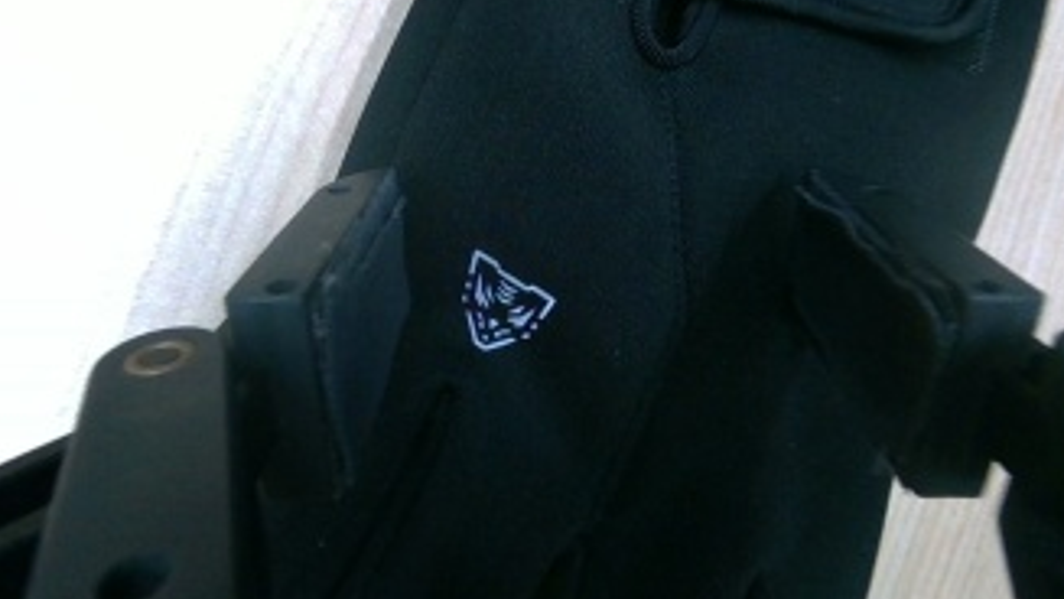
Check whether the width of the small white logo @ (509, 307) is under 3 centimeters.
yes

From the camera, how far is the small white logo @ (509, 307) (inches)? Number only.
3.8

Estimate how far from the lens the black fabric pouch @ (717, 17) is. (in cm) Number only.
10.0

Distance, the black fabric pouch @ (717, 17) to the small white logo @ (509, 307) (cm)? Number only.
5.0

